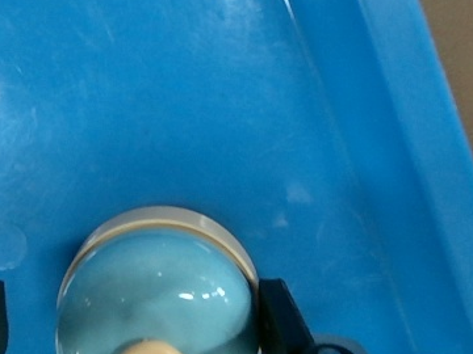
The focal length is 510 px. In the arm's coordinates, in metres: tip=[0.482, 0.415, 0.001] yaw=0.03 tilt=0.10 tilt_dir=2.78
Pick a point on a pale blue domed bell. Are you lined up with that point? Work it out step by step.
Pale blue domed bell: pixel (154, 311)
Where the gripper would land: (131, 295)
Gap right in the image ~ 0.011 m
Gap up in the image ~ 0.009 m (measured parallel to the ground, though from here the point appears below the landing spot)
Image right, in the arm's axes = (cos(yaw), sin(yaw)) = (cos(0.03), sin(0.03)) = (1.000, 0.030)
Image up, in the arm's axes = (-sin(yaw), cos(yaw)) = (-0.030, 1.000)
Move = gap right * image right + gap up * image up = 0.011 * (1.000, 0.030) + 0.009 * (-0.030, 1.000) = (0.011, 0.009) m
Goal = tip + move = (0.482, 0.415) + (0.011, 0.009) = (0.493, 0.424) m
Length of the move = sqrt(0.011**2 + 0.009**2) = 0.014 m
Lined up (within 0.02 m)? 0.014 < 0.02, so yes
